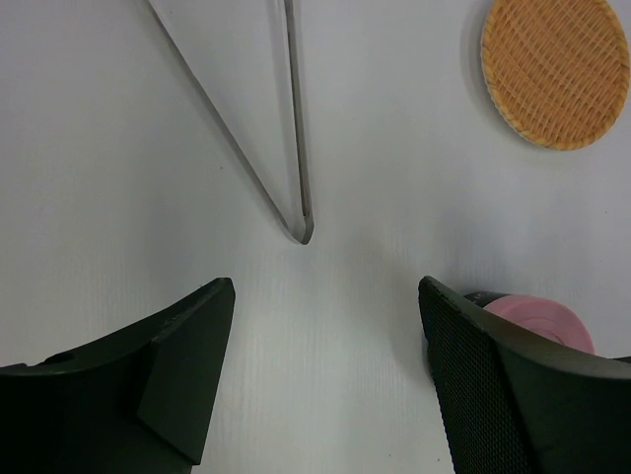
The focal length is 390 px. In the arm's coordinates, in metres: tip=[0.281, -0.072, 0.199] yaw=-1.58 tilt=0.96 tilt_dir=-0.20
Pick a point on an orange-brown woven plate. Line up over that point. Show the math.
Orange-brown woven plate: at (555, 54)
Where the gripper would land: (269, 274)
Gap right in the image ~ 0.292 m
Gap up in the image ~ 0.222 m
Image right, in the arm's axes = (cos(yaw), sin(yaw)) = (cos(-1.58), sin(-1.58)) = (-0.009, -1.000)
Image up, in the arm's axes = (-sin(yaw), cos(yaw)) = (1.000, -0.009)
Move = gap right * image right + gap up * image up = 0.292 * (-0.009, -1.000) + 0.222 * (1.000, -0.009) = (0.219, -0.294) m
Target = tip + move = (0.281, -0.072) + (0.219, -0.294) = (0.500, -0.366) m
Distance to move = sqrt(0.219**2 + (-0.294)**2) = 0.367 m
Lined up to begin with (within 0.02 m)? 0.367 >= 0.02, so no
